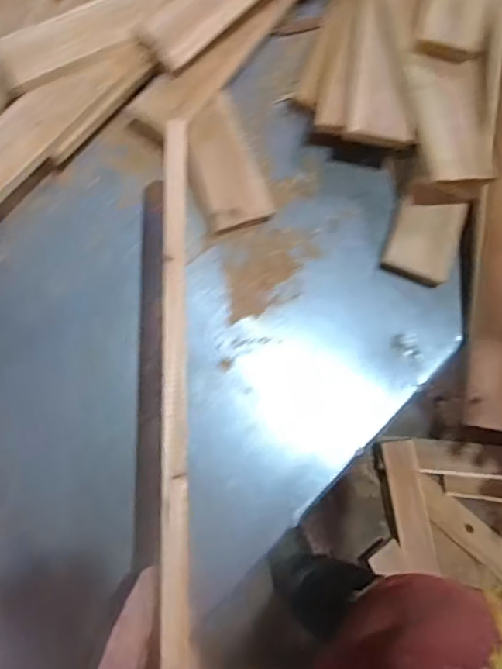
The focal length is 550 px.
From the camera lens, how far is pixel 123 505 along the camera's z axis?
574 millimetres

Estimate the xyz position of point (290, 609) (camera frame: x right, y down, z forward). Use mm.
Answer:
(74, 534, 1193)

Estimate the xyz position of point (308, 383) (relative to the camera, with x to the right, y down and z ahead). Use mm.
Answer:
(62, 50, 623)

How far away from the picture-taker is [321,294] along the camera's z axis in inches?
25.14

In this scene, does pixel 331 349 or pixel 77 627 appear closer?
pixel 77 627

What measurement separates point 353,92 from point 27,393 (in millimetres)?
507

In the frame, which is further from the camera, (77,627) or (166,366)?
(77,627)

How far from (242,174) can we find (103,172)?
16.9 centimetres

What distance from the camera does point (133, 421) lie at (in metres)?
0.591

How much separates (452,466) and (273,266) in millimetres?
867

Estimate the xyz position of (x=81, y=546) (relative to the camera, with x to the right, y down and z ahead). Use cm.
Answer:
(-16.5, 20.1, 55.8)

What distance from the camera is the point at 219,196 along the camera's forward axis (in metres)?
0.626

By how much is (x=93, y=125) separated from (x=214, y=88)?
157 millimetres

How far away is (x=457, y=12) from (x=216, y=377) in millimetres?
507

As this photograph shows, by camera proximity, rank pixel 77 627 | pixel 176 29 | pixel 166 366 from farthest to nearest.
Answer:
pixel 176 29, pixel 77 627, pixel 166 366

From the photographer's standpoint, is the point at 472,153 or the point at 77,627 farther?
the point at 472,153

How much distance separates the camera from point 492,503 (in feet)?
4.532

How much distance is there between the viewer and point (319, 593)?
1.200 meters

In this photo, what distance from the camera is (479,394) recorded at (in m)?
0.635

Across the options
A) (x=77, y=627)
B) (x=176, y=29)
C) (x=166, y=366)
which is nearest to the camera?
(x=166, y=366)

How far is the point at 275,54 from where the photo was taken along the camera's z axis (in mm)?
721

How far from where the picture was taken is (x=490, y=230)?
2.021 feet

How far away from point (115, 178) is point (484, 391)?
0.483 metres
